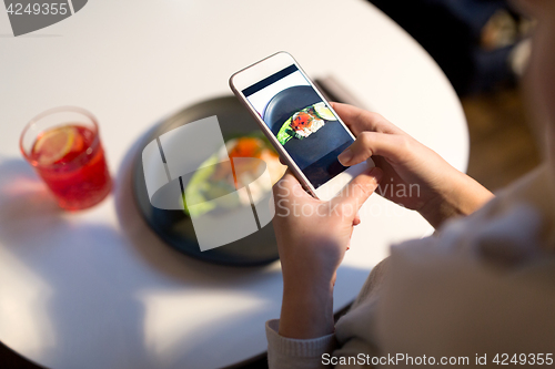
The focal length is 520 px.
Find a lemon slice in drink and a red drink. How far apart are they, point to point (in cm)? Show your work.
Lemon slice in drink: pixel (54, 144), depth ≈ 57.4 cm
Red drink: pixel (70, 164), depth ≈ 54.4 cm
Gap across the image ≈ 3.7 cm
Depth gap = 57.4 − 54.4 = 3.0 cm
Straight-line distance = √(gap across the image² + depth gap²) = √(3.7² + 3.0²) = 4.8 cm
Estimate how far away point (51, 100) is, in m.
0.67
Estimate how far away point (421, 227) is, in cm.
59.0
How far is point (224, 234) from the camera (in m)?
0.57
